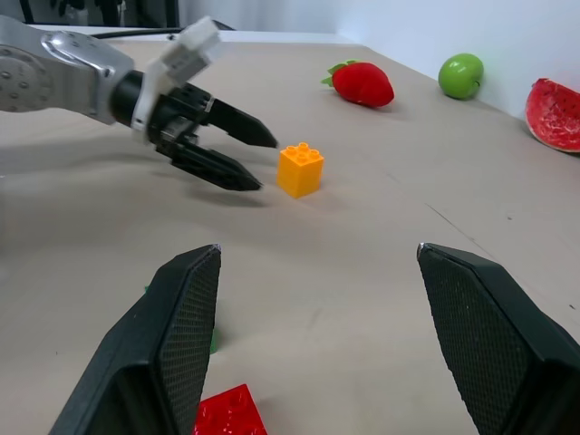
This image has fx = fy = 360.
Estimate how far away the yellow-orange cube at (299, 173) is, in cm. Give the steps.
Real size ≈ 5.6 cm
Endpoints: (296, 198), (304, 142)
Apparent size = sqrt((304 - 296)^2 + (198 - 142)^2) = 57 px
Distance = focal length * real size / apparent size = 360 * 5.6 / 57 = 35.4 cm
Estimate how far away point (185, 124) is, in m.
0.30
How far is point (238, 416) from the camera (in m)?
0.15
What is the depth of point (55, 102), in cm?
29.0
